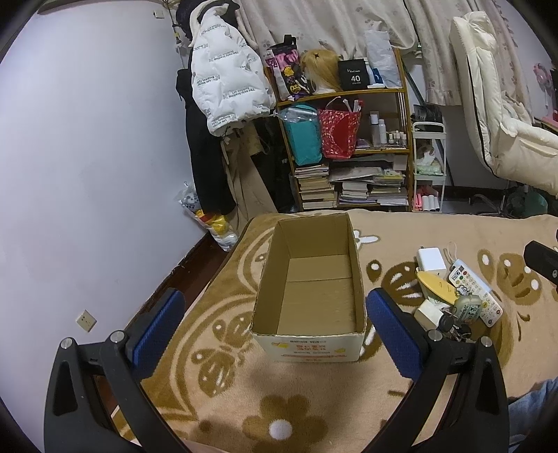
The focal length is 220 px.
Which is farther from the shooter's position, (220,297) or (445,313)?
(220,297)

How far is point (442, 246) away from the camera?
393mm

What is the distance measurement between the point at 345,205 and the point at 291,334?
1.023 meters

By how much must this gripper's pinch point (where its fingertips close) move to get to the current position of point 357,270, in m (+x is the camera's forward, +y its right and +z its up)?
(0.184, 0.128, -0.032)

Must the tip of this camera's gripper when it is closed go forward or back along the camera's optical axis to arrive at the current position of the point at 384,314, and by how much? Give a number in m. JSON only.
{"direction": "back", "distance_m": 0.046}

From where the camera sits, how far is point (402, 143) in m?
0.966

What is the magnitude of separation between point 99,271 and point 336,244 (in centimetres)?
105.6

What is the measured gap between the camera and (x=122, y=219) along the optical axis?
88.8cm

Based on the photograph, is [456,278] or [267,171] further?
[267,171]

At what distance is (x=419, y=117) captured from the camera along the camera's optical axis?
861mm

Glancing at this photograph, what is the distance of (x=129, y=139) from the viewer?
0.865 metres

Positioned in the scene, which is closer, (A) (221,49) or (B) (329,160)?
(A) (221,49)

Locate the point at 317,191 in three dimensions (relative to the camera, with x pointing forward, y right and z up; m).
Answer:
(1.235, 0.244, 0.209)

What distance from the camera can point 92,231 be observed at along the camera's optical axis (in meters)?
0.743

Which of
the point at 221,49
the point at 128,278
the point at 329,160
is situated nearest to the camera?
the point at 221,49

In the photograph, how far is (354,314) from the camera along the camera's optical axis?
0.337 metres

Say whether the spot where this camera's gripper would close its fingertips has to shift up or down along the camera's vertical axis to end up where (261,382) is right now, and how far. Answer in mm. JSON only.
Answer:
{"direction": "down", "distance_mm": 214}

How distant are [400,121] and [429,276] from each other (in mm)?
1126

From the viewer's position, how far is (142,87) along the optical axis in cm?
85.4

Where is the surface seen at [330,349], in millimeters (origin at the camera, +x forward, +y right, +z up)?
(240, 71, -158)

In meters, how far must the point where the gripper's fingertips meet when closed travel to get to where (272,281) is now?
0.240

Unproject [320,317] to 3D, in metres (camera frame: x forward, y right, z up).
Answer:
(0.354, 0.080, -0.160)

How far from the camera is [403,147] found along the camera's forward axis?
951mm

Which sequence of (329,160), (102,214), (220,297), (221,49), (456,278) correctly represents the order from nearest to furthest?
(456,278) < (220,297) < (221,49) < (102,214) < (329,160)

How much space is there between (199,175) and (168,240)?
0.428 metres

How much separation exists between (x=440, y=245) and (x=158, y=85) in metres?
1.516

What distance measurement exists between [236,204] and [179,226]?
15.01 inches
